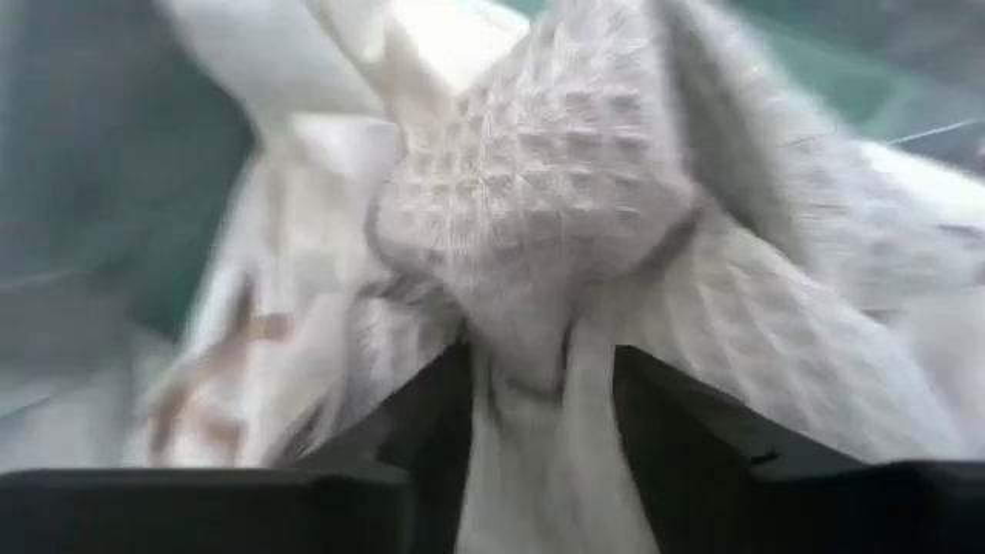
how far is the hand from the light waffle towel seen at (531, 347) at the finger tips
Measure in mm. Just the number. 6
